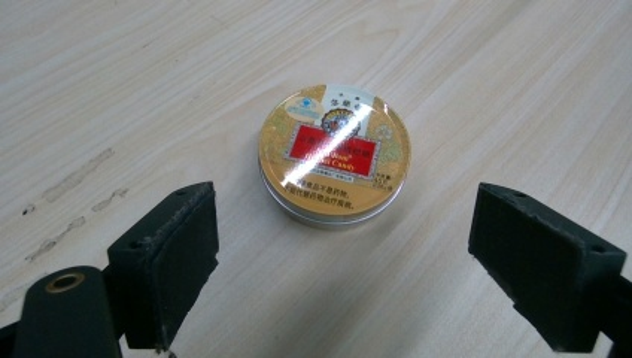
[INFO] the round candy tin distance from viewpoint: 5.9 in
[INFO] required jaw opening for the round candy tin: 2.6 in
